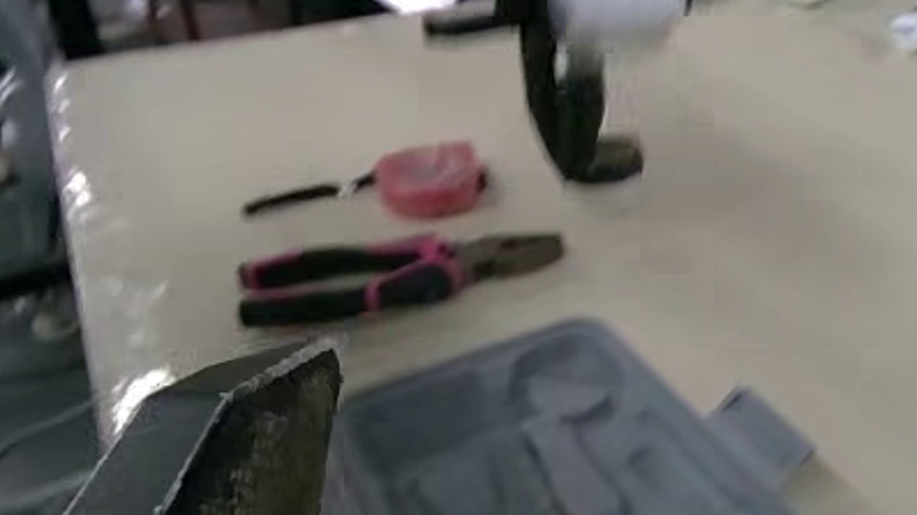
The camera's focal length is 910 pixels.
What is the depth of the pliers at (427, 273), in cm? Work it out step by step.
Physical size ≈ 14.9 cm
Edges: (247, 294), (559, 258)
Size in pixels = sqrt((559 - 247)^2 + (294 - 258)^2) = 314 px
Distance from the camera = focal length * physical size / size in pixels = 910 * 14.9 / 314 = 43.2 cm
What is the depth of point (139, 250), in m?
0.462
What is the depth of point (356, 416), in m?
0.334
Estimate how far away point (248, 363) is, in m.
0.087
